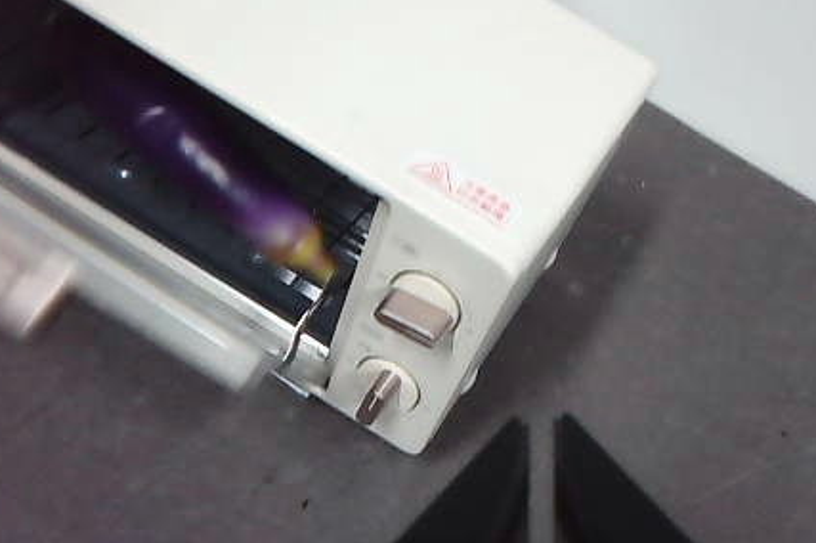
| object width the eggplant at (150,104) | 4.1 cm. |
